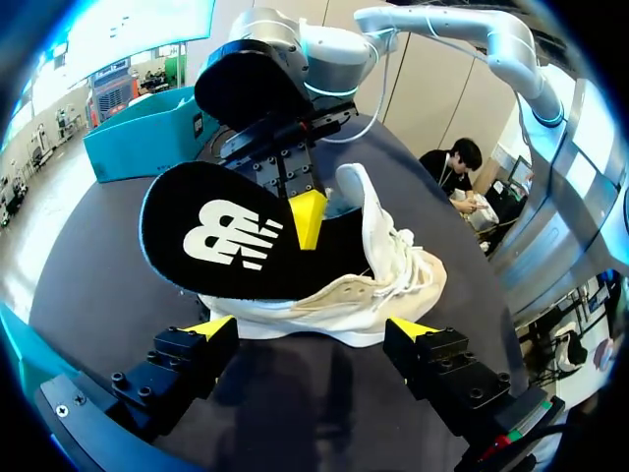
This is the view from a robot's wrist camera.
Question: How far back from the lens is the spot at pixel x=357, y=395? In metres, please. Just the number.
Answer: 0.17

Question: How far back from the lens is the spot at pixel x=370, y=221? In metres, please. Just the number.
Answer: 0.14

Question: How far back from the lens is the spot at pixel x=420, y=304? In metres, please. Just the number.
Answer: 0.19

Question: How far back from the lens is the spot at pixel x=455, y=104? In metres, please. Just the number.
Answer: 1.51

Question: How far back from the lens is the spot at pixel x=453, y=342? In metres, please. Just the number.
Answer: 0.06

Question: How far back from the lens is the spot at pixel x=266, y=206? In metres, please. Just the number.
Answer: 0.11

